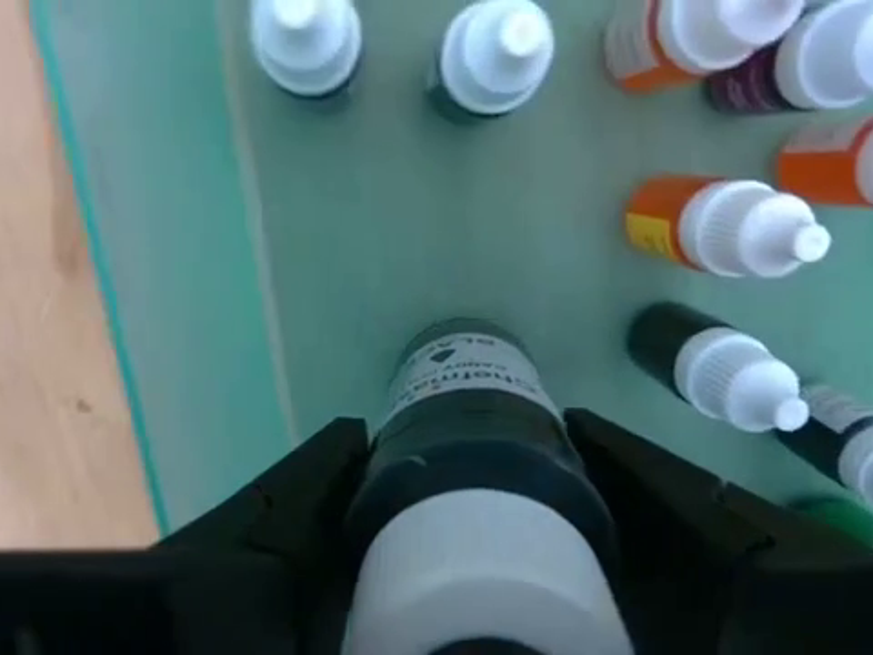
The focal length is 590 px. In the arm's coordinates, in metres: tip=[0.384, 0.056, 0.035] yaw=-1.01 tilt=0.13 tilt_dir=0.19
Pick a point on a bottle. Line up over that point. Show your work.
Bottle: pixel (732, 228)
Spot straight below the gripper: (466, 429)
Gap right in the picture ≈ 0.042 m
Gap up in the picture ≈ 0.037 m
Picture right, in the arm's axes = (cos(yaw), sin(yaw)) = (cos(-1.01), sin(-1.01)) = (0.532, -0.847)
Picture up, in the arm's axes = (-sin(yaw), cos(yaw)) = (0.847, 0.532)
Move = gap right × picture right + gap up × picture up = 0.042 × (0.532, -0.847) + 0.037 × (0.847, 0.532) = (0.054, -0.016) m
New position = tip + move = (0.384, 0.056) + (0.054, -0.016) = (0.438, 0.040) m
Distance to move = √(0.054² + (-0.016)²) = 0.056 m
Lined up already (within 0.02 m)? 0.056 ≥ 0.02, so no
